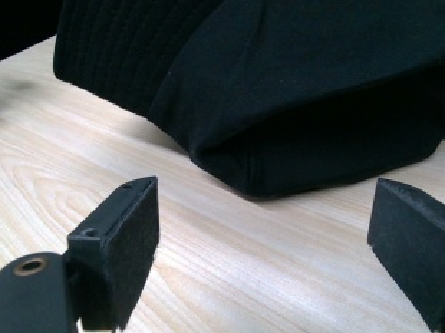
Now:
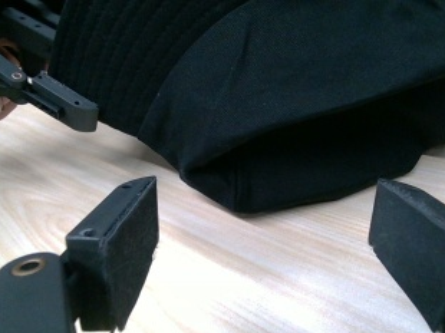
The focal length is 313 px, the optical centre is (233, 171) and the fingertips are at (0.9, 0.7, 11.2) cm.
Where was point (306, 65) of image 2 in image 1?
[326, 40]
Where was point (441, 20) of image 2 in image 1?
out of view
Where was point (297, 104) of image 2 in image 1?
[316, 81]
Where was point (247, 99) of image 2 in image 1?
[263, 77]
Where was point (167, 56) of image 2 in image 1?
[179, 31]
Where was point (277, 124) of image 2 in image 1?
[294, 102]
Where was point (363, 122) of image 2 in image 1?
[383, 104]
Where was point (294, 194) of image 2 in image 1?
[309, 177]
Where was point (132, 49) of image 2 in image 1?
[142, 25]
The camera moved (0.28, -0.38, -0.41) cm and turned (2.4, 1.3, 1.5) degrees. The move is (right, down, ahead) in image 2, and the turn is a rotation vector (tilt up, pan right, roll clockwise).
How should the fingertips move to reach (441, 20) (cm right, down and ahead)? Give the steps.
In image 1: out of view, so can't triangulate
Estimated depth ≈ 14.2 cm
Right of the camera = (x - centre x) × depth / focal length = (441 - 233) × 14.2 / 313 = 9.4 cm
Down from the camera = (y - centre y) × depth / focal length = (20 - 171) × 14.2 / 313 = -6.9 cm
Offset = (right, down, depth) - fingertips = (9.4, -6.9, 14.2) - (0.9, 0.7, 11.2) = (8.5, -7.6, 3.0) cm
Would closing now pinch that exact spot? no
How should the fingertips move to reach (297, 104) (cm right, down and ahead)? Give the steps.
In image 1: (316, 81)
Lens distortion: small
With the camera's turn undone = (316, 81) rotated by (-2.4, -1.3, -1.5) degrees = (305, 93)
Disparity in y = 93 - 104 = -11 px
Pixels from centre = 93 - 171 = -78 px
Depth = (focal length × move down - pixels from centre × move ahead) / disparity = (313 × (-0.38) - (-78) × (-0.41)) / (-11) = (-118.94 - 31.98) / (-11) = -150.92 / (-11) = 13.7 cm
Right of the camera = (x - centre x) × depth / focal length = (297 - 233) × 13.7 / 313 = 2.8 cm
Down from the camera = (y - centre y) × depth / focal length = (104 - 171) × 13.7 / 313 = -2.9 cm
Offset = (right, down, depth) - fingertips = (2.8, -2.9, 13.7) - (0.9, 0.7, 11.2) = (1.9, -3.6, 2.5) cm
Would closing now pinch that exact spot? no
